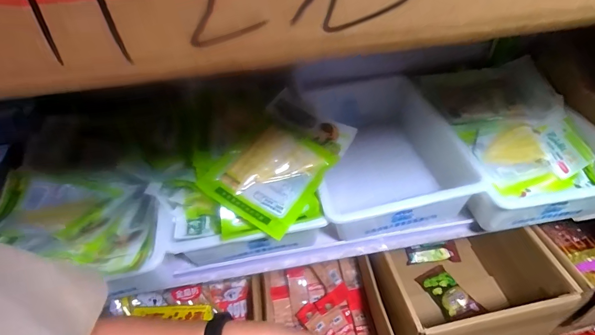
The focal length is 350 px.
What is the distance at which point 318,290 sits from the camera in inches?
36.85

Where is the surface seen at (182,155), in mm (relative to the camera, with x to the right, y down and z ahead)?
(-199, -20, 614)

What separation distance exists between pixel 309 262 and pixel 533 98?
56.4 centimetres

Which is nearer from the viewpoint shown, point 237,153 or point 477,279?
point 237,153

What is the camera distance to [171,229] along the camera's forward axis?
1.832 feet

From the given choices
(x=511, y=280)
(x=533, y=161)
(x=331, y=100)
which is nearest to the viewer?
(x=533, y=161)

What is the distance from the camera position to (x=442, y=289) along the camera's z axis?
93.6cm

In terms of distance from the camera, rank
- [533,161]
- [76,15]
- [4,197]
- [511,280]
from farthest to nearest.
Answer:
[511,280], [533,161], [4,197], [76,15]

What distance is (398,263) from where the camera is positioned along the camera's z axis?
3.344ft

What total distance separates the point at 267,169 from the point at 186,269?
22.7 centimetres

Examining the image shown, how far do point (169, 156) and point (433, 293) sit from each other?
75.7 centimetres

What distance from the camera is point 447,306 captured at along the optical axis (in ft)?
2.949

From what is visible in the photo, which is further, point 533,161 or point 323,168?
point 533,161

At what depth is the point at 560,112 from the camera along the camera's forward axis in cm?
70.9

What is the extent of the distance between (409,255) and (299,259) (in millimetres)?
489

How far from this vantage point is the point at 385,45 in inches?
5.56

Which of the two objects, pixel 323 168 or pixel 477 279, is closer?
pixel 323 168

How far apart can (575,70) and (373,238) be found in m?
0.502

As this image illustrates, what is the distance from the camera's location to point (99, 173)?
62.6 cm

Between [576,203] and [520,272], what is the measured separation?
42.7 cm

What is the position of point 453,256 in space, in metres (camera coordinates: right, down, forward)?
(0.457, 0.261, 1.040)

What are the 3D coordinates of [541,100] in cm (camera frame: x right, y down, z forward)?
(49.5, -13.6, 72.0)

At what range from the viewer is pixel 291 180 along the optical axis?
0.599 metres
